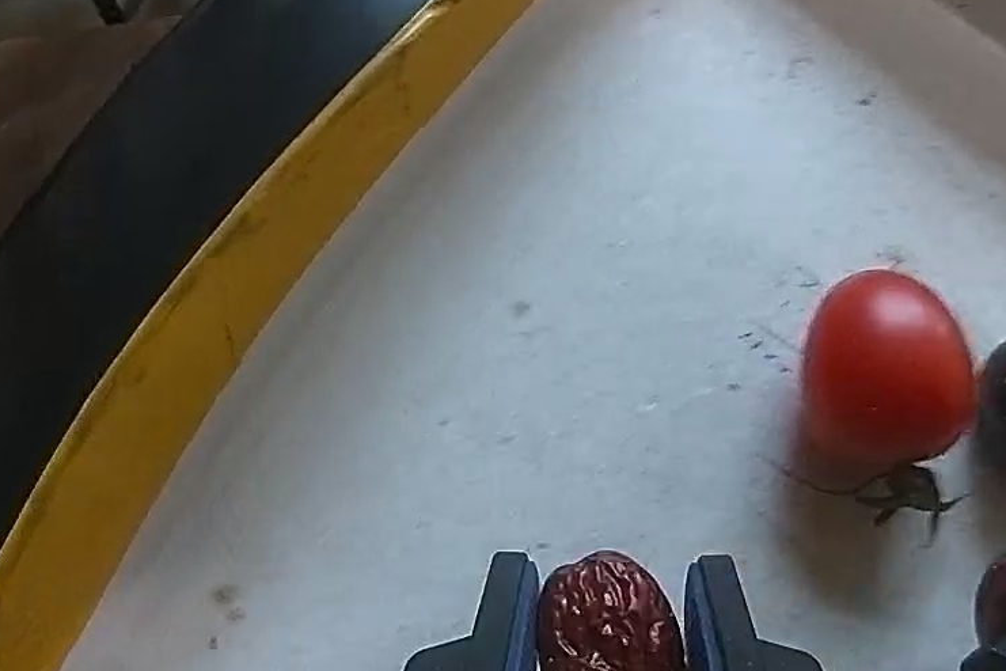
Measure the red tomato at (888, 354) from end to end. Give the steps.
Actual size ≈ 3.3 cm
Endpoints: (888, 270), (888, 466)
Size in pixels = 466 - 270 = 196 px
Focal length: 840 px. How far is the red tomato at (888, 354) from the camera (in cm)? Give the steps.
Distance from the camera = focal length × actual size / size in pixels = 840 × 3.3 / 196 = 14.1 cm
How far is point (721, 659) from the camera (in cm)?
9.7
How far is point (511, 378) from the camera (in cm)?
14.8
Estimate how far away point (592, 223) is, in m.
0.159
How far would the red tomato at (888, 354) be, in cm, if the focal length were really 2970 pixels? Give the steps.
Distance from the camera = focal length × actual size / size in pixels = 2970 × 3.3 / 196 = 50.0 cm
